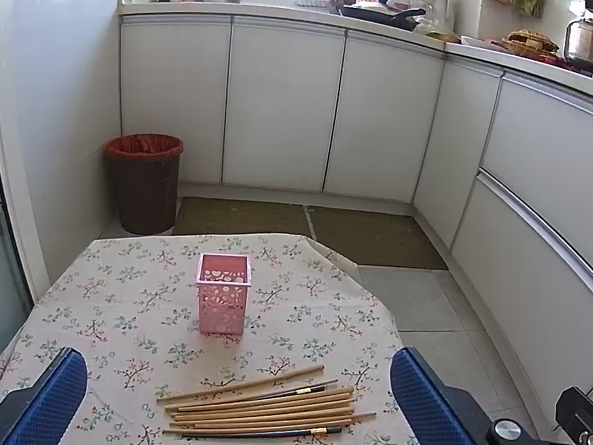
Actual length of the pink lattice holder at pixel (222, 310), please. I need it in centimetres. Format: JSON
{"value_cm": 12.0}
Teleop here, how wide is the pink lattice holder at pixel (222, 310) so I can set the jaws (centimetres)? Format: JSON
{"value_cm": 6.8}
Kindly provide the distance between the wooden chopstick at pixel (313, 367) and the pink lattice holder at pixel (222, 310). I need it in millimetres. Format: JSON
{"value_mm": 156}
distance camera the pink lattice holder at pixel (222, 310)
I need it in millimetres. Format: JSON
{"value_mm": 537}
